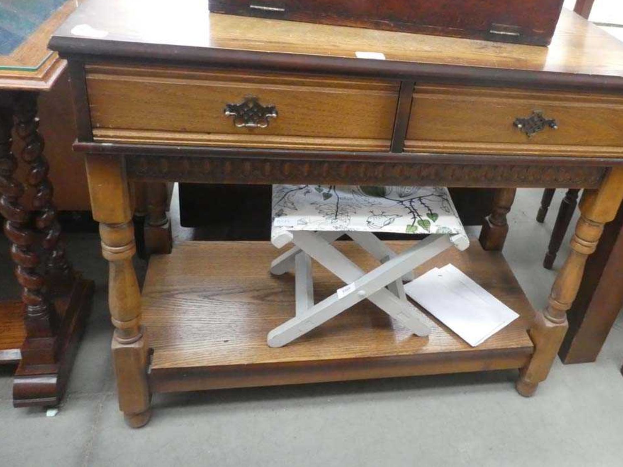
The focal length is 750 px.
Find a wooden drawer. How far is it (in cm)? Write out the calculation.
Location: (215, 89)
Edge pixels: (88, 101), (395, 116)
Size in the image = sqrt((395 - 88)**2 + (116 - 101)**2) = 307 px
Physical size ~ 48.1 cm
Distance = focal length * physical size / size in the image = 750 * 48.1 / 307 = 117.5 cm
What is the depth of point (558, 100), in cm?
127.5
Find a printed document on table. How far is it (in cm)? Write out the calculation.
Location: (460, 304)
Edge pixels: (416, 278), (502, 327)
Size in the image = sqrt((502 - 416)**2 + (327 - 278)**2) = 99 px
Physical size ~ 22.8 cm
Distance = focal length * physical size / size in the image = 750 * 22.8 / 99 = 172.7 cm
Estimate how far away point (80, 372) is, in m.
1.594
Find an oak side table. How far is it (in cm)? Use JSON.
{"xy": [332, 136], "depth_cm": 122.7}
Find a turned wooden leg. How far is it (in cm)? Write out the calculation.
Location: (122, 284)
Edge pixels: (105, 157), (139, 425)
Size in the image = sqrt((139 - 105)**2 + (425 - 157)**2) = 270 px
Physical size ~ 48.0 cm
Distance = focal length * physical size / size in the image = 750 * 48.0 / 270 = 133.3 cm
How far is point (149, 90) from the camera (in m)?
1.134
